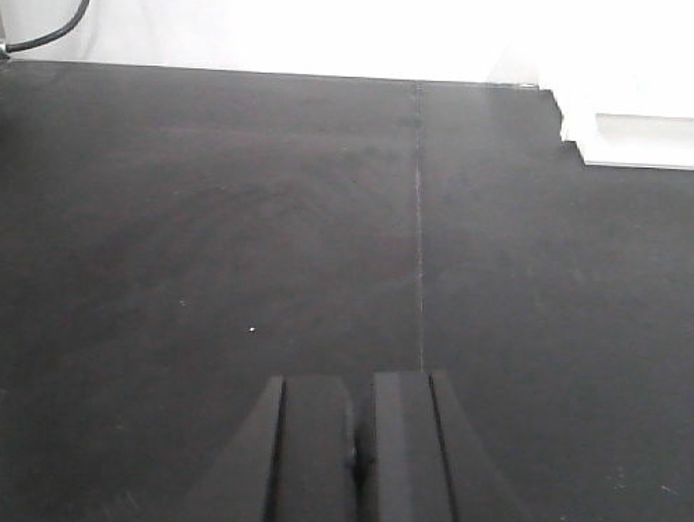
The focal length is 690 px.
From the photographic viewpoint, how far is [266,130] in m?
0.614

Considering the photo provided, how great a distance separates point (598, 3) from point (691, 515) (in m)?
0.551

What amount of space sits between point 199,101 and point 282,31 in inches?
5.43

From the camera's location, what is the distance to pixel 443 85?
720mm

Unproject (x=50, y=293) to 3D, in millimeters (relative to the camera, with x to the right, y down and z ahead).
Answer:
(-171, 19, 401)

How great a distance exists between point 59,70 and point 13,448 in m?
0.535

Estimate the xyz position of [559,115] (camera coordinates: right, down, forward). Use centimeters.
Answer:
(20.3, -13.9, 65.5)

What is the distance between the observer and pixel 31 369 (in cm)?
34.8

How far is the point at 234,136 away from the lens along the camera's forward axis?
0.604 metres

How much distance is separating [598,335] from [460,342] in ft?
0.255

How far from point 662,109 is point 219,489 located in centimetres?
52.4

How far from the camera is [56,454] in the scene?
0.303 m

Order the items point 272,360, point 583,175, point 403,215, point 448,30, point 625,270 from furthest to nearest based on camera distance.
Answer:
point 448,30 → point 583,175 → point 403,215 → point 625,270 → point 272,360

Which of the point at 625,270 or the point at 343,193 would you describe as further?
the point at 343,193

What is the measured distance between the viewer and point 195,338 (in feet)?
1.215

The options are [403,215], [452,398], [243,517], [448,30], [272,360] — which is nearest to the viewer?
[243,517]

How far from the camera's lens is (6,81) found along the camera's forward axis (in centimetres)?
69.6

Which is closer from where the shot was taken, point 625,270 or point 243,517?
point 243,517

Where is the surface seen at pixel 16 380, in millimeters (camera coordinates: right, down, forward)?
(-162, 58, 341)

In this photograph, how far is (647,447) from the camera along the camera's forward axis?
31.3 centimetres

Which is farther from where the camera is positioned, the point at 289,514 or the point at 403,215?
the point at 403,215

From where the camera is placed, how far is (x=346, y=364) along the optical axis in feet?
1.168

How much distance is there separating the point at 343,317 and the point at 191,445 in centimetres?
11.6
